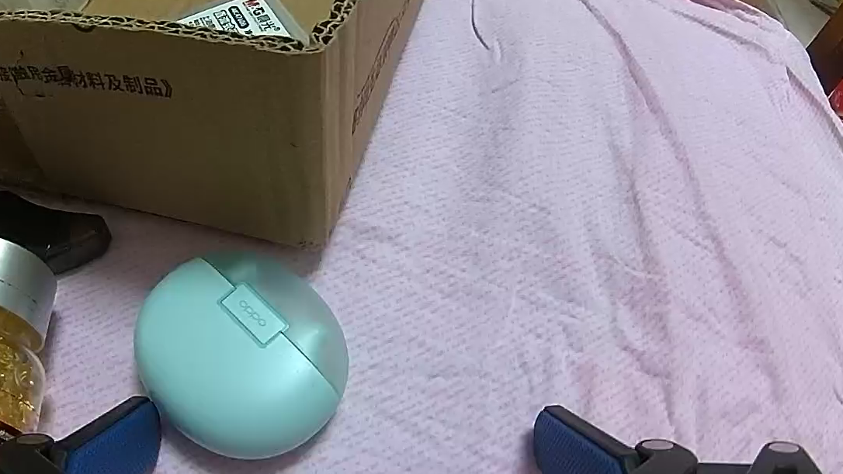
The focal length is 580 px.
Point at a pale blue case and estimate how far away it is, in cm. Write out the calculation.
Pixel: (241, 352)
Edges: (165, 415), (316, 294)
Apparent size = √((316 - 165)² + (415 - 294)²) = 193 px
Physical size ≈ 4.9 cm
Depth = focal length · physical size / apparent size = 580 · 4.9 / 193 = 14.7 cm
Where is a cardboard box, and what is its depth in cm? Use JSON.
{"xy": [116, 104], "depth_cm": 13.4}
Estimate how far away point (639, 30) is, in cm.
24.7
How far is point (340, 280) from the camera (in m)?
0.172
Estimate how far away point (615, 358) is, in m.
0.158
